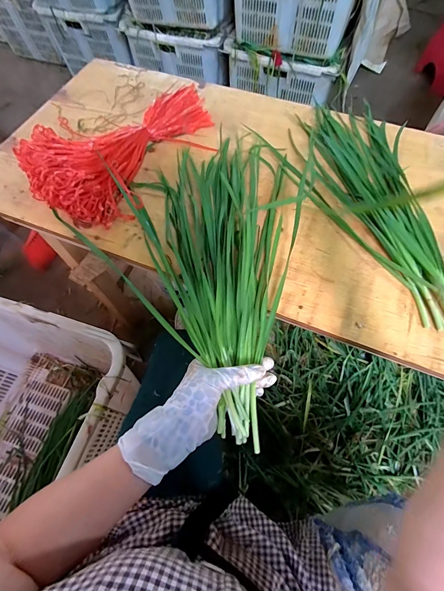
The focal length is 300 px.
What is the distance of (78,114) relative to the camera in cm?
62.2

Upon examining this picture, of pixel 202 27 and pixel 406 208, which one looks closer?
pixel 406 208

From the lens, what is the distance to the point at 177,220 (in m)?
0.47

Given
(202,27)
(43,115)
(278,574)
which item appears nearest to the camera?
(278,574)

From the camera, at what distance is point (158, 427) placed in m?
0.31

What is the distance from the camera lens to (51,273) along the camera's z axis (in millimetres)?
1170

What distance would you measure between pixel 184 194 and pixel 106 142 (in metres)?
0.15

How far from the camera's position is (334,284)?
1.381 feet

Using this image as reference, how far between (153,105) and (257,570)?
735 millimetres

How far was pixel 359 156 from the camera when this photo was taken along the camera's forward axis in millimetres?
531

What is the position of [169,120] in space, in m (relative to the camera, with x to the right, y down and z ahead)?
(-0.098, -0.326, 0.562)

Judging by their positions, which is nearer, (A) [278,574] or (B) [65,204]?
(A) [278,574]

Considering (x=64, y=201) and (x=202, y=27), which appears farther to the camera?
(x=202, y=27)

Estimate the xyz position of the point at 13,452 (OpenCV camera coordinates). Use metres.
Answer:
(-0.612, 0.460, 0.887)

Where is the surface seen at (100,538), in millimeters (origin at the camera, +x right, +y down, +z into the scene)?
(-124, 248, 308)

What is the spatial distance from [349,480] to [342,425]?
0.468 feet

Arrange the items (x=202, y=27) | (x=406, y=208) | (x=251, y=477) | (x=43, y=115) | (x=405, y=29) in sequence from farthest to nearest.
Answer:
(x=405, y=29) → (x=202, y=27) → (x=251, y=477) → (x=43, y=115) → (x=406, y=208)

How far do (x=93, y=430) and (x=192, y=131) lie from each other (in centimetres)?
60.8

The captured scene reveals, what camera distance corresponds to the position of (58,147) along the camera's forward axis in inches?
18.94

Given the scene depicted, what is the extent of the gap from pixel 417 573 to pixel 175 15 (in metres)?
1.82

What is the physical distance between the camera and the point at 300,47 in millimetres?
1189

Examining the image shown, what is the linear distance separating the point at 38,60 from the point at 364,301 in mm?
2696

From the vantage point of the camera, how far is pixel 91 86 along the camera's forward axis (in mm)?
670
